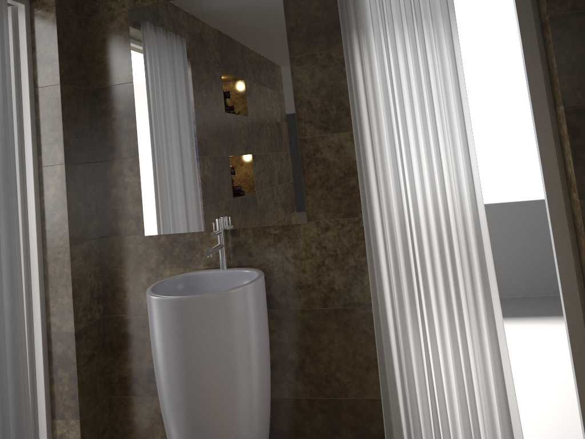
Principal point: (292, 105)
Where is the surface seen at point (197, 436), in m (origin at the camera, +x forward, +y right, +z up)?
(1.71, -0.33, -1.14)

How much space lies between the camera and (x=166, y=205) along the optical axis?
7.39ft

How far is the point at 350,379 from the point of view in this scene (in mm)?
2005

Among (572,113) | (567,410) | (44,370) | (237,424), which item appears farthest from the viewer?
(567,410)

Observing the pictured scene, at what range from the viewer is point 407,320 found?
6.43 ft

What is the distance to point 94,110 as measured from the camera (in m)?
2.39

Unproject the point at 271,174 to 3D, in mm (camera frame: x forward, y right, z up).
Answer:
(2143, -91, -298)

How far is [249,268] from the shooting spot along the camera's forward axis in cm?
208

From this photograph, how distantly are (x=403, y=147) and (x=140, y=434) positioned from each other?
1732mm

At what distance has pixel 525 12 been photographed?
6.72 ft

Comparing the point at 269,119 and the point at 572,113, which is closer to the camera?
the point at 572,113

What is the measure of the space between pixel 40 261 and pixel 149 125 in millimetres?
743

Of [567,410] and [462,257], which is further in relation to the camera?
[567,410]

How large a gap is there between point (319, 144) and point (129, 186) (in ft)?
3.05

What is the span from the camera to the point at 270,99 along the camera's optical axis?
85.5 inches

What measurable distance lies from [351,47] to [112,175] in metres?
1.27

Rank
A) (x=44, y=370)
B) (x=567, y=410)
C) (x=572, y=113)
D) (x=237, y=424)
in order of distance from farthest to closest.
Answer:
(x=567, y=410) → (x=44, y=370) → (x=572, y=113) → (x=237, y=424)

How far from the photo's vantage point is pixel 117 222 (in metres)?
2.32

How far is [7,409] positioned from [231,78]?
1.45 meters

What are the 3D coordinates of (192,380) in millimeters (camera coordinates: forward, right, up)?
(1710, -347, -952)

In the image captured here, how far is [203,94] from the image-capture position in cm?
225

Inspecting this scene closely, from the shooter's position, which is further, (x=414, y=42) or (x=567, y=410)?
(x=567, y=410)

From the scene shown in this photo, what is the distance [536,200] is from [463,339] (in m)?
2.76
